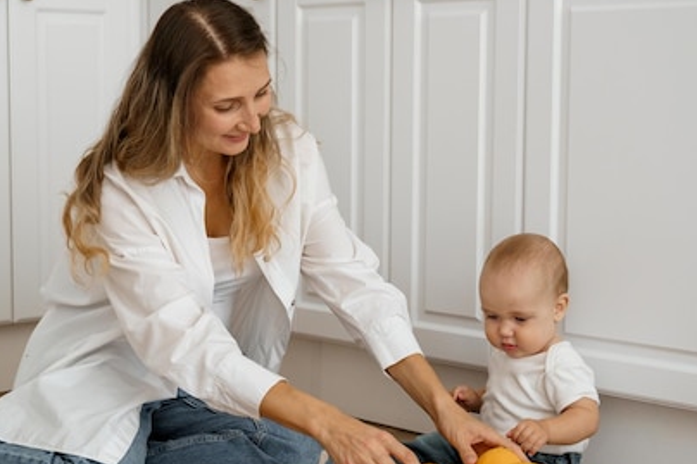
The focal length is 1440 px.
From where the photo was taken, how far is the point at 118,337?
7.92 ft

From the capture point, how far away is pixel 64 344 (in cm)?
245

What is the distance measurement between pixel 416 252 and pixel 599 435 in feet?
1.72

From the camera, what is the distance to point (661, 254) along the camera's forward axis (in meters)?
2.55

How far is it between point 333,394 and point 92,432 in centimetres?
95

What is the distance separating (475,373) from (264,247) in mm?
708

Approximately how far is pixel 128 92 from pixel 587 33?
852 millimetres

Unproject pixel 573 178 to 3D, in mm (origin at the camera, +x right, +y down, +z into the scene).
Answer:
(412, -98, 2658)

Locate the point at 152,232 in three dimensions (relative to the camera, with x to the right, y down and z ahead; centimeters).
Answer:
(-31, 0, 228)

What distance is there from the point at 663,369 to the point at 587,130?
0.45m

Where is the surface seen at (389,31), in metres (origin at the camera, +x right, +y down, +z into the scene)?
(0.08, -0.41, 2.96)

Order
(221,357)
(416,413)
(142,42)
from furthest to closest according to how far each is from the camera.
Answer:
(142,42), (416,413), (221,357)

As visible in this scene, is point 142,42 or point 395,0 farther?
point 142,42

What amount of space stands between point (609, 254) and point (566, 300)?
122mm

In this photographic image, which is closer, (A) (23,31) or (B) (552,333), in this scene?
(B) (552,333)

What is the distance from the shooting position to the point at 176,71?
2.26 metres

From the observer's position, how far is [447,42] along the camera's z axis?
112 inches

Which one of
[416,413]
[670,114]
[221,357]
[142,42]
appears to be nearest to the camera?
[221,357]

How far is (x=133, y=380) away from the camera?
7.95 ft

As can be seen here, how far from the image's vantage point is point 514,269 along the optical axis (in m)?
2.53

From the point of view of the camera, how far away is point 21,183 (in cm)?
334

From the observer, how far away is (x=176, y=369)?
2117mm

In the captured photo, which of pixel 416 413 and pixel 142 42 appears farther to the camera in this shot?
pixel 142 42
